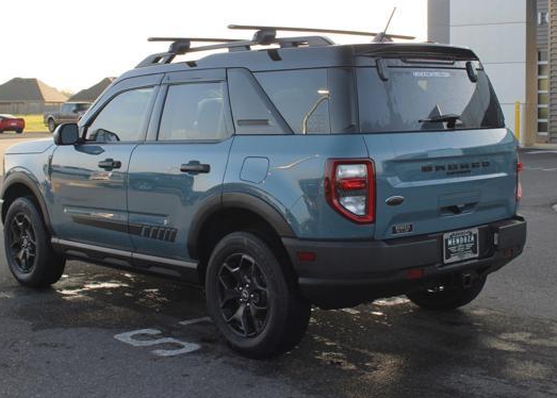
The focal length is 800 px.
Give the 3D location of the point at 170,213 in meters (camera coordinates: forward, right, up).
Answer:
(5.56, -0.75, -0.10)

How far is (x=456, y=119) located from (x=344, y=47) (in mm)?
960

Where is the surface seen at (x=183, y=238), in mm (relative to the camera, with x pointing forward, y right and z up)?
(5473, -648, -273)

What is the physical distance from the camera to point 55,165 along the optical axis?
670cm

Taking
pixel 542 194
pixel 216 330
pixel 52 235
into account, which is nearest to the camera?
pixel 216 330

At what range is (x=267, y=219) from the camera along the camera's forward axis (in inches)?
191

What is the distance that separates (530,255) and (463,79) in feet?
11.7

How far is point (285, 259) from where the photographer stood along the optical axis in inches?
195

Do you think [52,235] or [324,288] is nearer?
[324,288]

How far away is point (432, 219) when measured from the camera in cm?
485

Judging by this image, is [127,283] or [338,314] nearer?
[338,314]

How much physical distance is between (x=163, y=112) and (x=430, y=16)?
43.6 meters

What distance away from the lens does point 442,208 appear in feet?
16.1

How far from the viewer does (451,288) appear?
6.03 m

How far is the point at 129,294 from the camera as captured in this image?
6.95m

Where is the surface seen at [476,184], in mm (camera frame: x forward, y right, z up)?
(5140, 1267, 92)

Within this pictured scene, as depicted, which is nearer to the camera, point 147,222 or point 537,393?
point 537,393

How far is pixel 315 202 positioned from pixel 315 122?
51cm

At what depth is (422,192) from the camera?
4.76m

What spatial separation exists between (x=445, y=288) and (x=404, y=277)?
4.63ft

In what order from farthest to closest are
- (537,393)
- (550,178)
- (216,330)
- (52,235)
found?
(550,178) → (52,235) → (216,330) → (537,393)

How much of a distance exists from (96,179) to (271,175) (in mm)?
1973

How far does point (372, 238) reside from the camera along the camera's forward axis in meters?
4.58
